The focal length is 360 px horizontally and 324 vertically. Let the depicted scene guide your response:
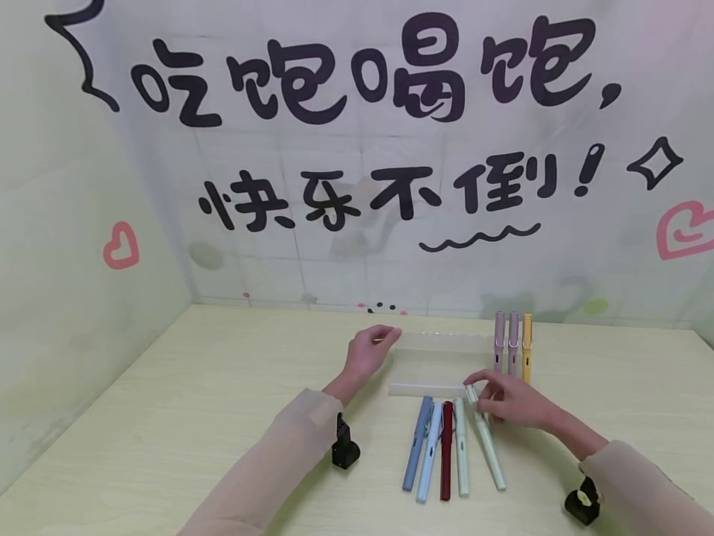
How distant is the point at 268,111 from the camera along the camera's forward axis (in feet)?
1.662

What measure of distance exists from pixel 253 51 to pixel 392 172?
240 mm

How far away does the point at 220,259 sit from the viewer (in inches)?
27.47

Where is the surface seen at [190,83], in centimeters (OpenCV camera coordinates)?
(-21.8, -27.1, 50.7)

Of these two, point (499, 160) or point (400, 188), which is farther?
point (400, 188)

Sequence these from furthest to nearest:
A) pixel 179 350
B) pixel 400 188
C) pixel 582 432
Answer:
pixel 179 350 > pixel 400 188 > pixel 582 432

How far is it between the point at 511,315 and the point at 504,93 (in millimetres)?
345

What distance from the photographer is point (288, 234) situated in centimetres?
63.3

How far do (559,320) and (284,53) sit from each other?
0.674m

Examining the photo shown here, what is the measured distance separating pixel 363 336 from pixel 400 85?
1.279 ft

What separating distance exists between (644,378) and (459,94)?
57.1 cm

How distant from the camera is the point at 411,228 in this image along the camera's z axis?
0.591m

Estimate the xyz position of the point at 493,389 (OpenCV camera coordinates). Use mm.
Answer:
(194, 191, 487)

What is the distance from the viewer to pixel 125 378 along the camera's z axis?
61.2 cm

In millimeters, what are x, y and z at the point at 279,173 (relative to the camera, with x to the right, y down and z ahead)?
(-116, -159, 565)

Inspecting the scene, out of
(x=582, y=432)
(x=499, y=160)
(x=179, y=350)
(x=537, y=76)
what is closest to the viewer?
(x=582, y=432)

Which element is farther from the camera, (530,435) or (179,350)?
(179,350)

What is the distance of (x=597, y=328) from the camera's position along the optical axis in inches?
25.51

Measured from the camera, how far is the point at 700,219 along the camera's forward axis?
494 mm

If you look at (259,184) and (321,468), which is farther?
(259,184)

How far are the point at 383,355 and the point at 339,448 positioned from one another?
0.141m

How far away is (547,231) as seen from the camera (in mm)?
558

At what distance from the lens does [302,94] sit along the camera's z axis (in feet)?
1.589
